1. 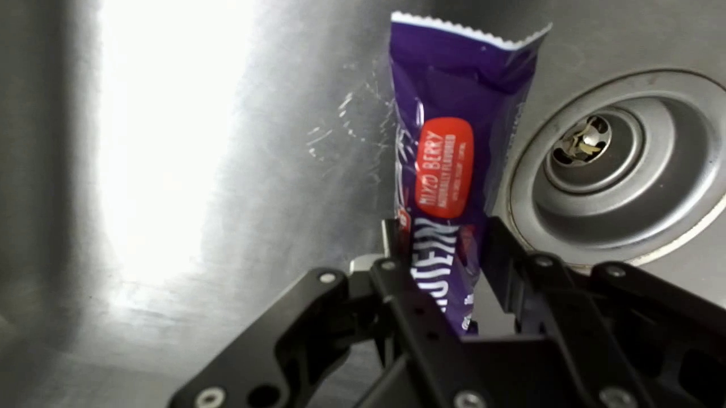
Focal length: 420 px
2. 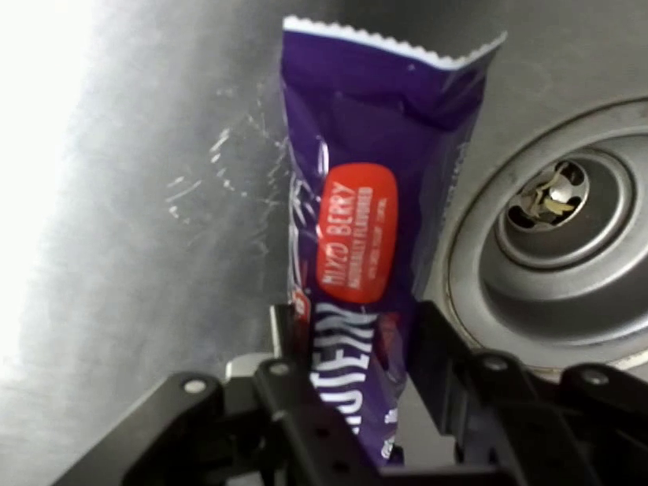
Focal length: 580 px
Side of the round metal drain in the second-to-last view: right.
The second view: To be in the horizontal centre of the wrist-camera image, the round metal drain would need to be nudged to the left.
